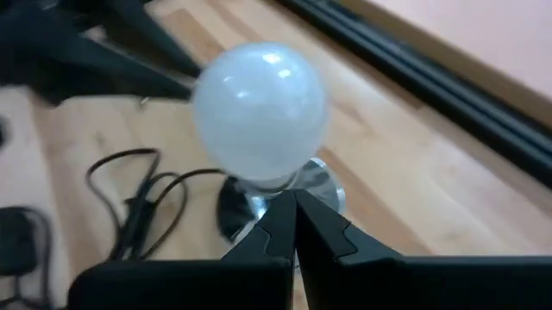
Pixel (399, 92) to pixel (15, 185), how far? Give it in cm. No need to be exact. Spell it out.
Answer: Thirty-nine centimetres
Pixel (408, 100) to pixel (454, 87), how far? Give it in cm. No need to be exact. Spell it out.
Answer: Four centimetres
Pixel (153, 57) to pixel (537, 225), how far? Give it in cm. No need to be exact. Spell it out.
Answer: Twenty-eight centimetres
